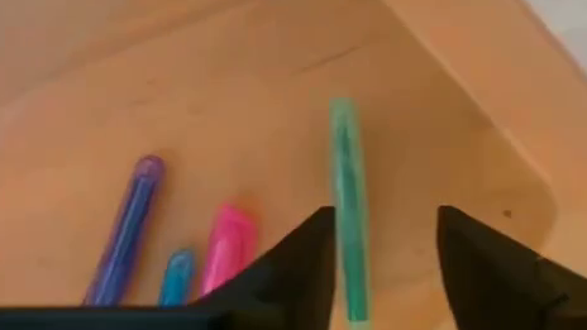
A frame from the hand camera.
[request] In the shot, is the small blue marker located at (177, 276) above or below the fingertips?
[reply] Below.
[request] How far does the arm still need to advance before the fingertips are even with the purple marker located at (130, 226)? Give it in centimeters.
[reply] Roughly 3.2 centimeters.
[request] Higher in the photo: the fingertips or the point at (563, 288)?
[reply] The fingertips.
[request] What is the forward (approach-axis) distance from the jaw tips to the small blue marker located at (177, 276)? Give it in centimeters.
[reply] Roughly 3.1 centimeters.
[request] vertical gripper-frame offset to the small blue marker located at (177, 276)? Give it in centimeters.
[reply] Down by 3.9 centimeters.
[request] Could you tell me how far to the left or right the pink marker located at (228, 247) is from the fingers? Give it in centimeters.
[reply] Left by 5.4 centimeters.
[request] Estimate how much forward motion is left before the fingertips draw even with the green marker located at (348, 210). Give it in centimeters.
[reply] Roughly 3.5 centimeters.
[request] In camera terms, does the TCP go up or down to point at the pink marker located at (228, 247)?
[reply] Down.
